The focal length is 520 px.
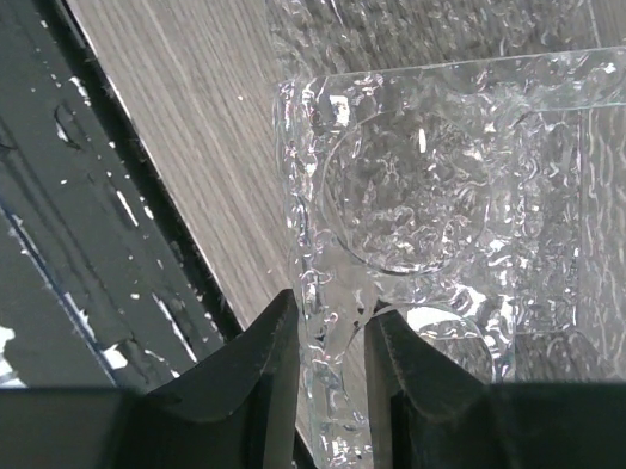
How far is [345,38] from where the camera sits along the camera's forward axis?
20.2 centimetres

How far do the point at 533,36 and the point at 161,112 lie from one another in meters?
0.152

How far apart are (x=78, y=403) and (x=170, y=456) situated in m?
0.017

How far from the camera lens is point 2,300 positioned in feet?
0.816

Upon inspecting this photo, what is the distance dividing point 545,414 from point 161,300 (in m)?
0.231

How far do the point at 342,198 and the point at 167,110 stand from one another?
0.084 m

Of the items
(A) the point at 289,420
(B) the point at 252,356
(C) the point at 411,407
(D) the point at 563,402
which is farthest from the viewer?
(A) the point at 289,420

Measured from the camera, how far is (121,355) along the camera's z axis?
25.6 cm

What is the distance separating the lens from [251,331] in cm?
11.2

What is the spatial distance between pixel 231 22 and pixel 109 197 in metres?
0.093

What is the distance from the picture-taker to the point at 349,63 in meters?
0.204

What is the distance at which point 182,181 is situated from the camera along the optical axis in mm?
228

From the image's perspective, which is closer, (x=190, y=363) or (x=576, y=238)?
(x=576, y=238)

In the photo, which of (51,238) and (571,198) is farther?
(51,238)

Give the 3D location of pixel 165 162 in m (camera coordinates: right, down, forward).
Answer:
(-0.063, -0.031, 0.226)

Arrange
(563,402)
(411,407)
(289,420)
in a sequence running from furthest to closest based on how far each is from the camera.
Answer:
(289,420) → (411,407) → (563,402)

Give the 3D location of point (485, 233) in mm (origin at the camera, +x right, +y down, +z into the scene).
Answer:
(66, 0, 195)

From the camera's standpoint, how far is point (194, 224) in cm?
23.3

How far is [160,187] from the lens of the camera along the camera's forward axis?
0.234m

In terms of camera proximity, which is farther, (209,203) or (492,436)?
(209,203)

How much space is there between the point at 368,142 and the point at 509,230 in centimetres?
6.4

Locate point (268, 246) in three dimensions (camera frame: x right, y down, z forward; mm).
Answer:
(-20, 5, 233)

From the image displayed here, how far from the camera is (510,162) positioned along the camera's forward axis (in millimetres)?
188
